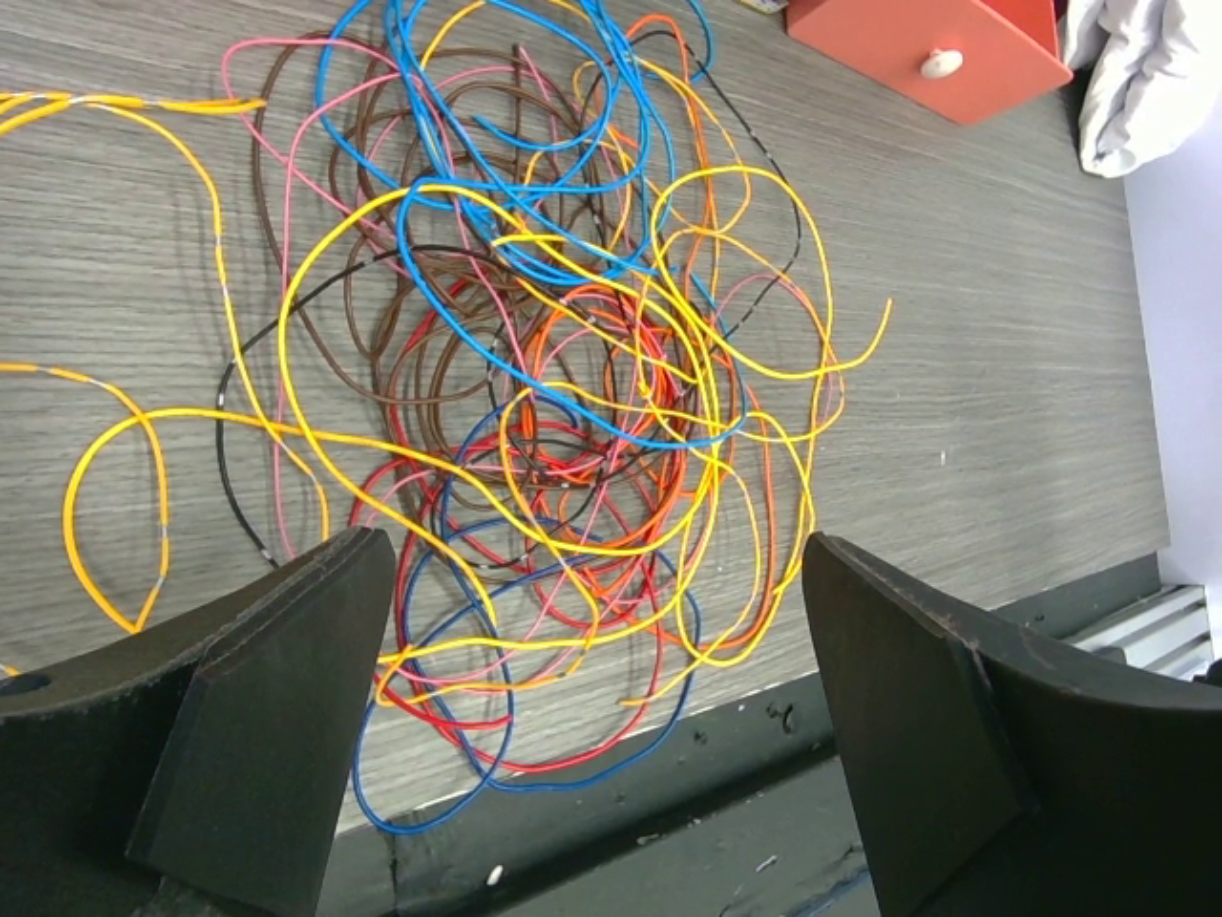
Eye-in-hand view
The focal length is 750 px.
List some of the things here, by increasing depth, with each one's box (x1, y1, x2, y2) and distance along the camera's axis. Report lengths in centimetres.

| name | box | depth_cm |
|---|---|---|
| yellow wire | [0, 57, 892, 701] | 31.4 |
| orange drawer | [787, 0, 1071, 124] | 41.8 |
| white cloth | [1062, 0, 1222, 178] | 54.7 |

